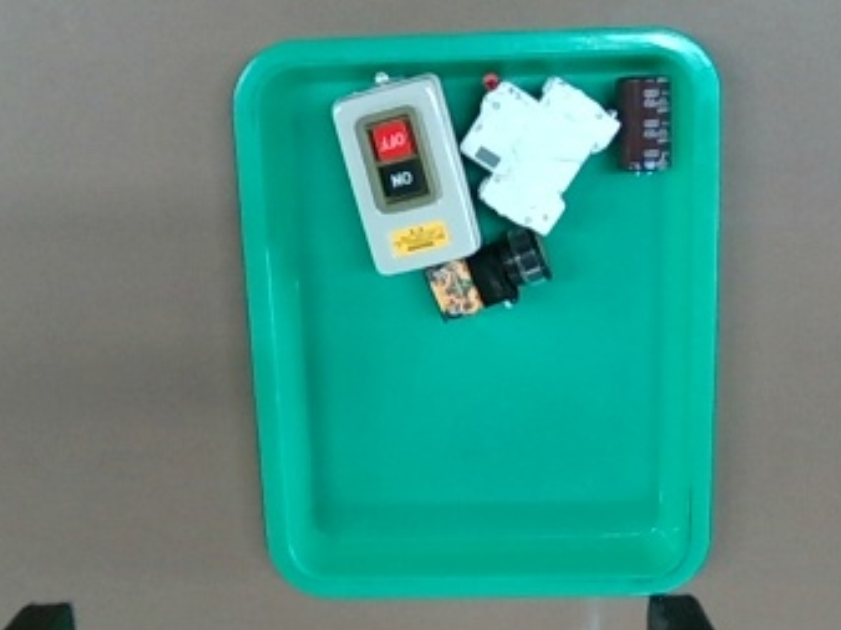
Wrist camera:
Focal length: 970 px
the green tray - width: 0.264 m
